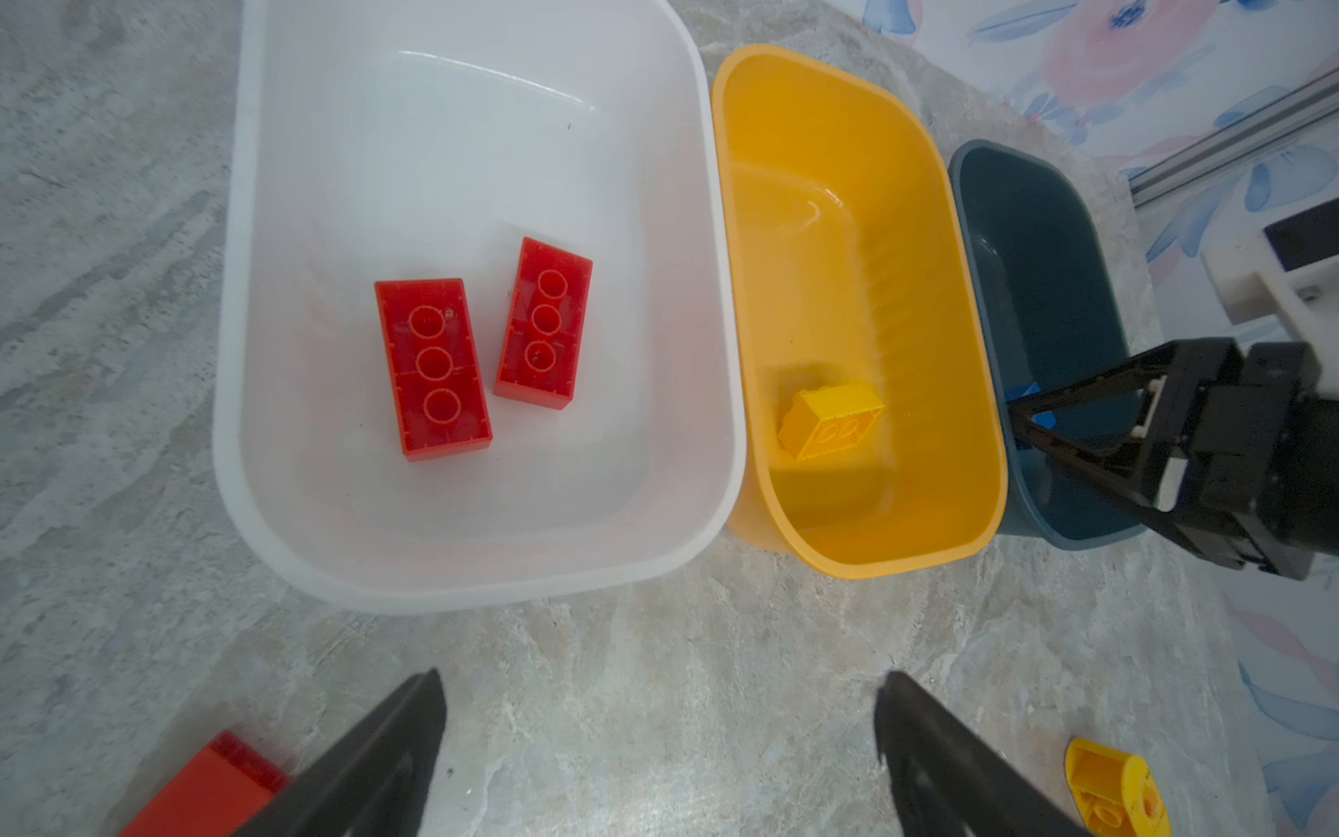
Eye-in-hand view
Along its longest axis, the single yellow brick @ (x=834, y=420) measures 2.3 in.
The segment joining the yellow tub @ (x=834, y=182) and the white tub @ (x=471, y=145) has a length of 8.9 in.
